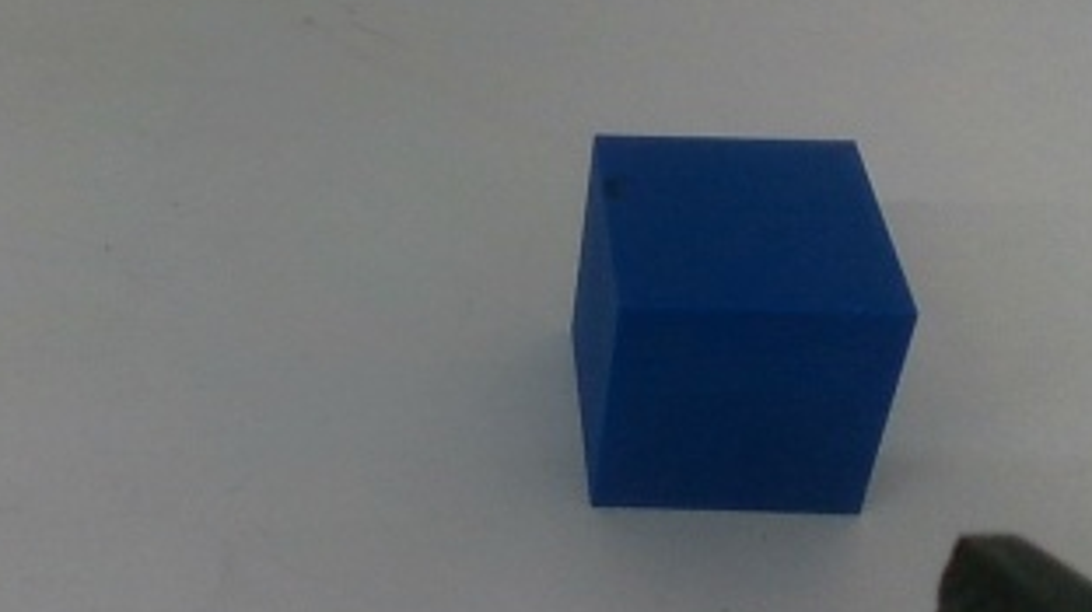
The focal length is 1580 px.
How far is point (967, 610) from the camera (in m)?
0.111
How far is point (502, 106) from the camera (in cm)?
41.0
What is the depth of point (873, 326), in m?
0.271
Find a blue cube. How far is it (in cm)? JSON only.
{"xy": [736, 319], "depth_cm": 27.1}
